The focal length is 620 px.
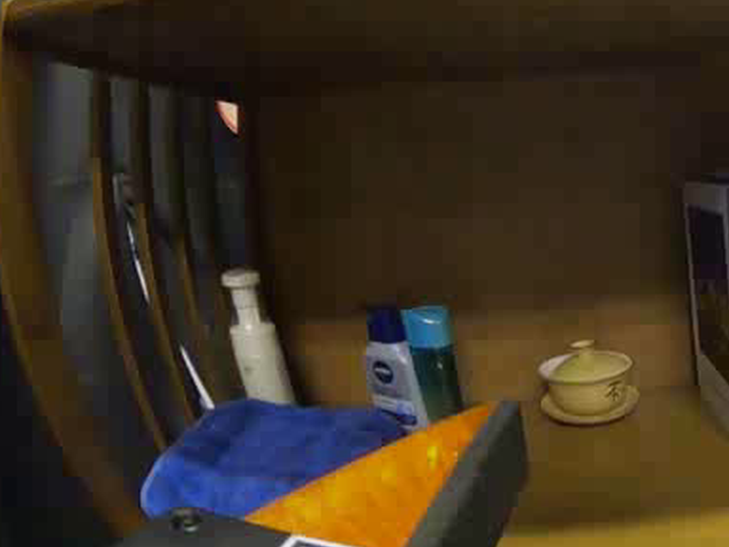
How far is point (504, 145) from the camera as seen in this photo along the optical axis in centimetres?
58.5

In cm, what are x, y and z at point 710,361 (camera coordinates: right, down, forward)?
(28.5, 9.7, 47.0)

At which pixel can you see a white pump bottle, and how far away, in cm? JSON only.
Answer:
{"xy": [259, 340], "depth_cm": 57.0}

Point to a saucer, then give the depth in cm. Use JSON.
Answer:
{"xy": [610, 414], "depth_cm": 51.2}

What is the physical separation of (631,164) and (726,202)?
7.86 inches

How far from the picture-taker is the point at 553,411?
1.787 ft

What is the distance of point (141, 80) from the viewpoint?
469 millimetres

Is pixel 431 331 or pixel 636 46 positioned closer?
pixel 636 46

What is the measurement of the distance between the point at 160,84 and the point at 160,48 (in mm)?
117

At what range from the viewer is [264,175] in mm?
666

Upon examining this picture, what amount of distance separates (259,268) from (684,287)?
43.6 cm

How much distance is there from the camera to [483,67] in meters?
0.519

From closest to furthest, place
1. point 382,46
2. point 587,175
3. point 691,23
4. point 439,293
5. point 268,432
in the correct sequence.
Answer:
1. point 691,23
2. point 382,46
3. point 268,432
4. point 587,175
5. point 439,293

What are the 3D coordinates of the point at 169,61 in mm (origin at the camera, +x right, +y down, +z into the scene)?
(-159, -160, 427)

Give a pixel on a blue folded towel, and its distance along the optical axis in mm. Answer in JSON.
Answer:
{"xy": [259, 452], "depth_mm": 459}

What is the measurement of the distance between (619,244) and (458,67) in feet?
0.820

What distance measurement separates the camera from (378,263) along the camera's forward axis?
2.112 feet

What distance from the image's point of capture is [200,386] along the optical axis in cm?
51.4

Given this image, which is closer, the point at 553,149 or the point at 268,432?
the point at 268,432

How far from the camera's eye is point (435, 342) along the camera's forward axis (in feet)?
1.726
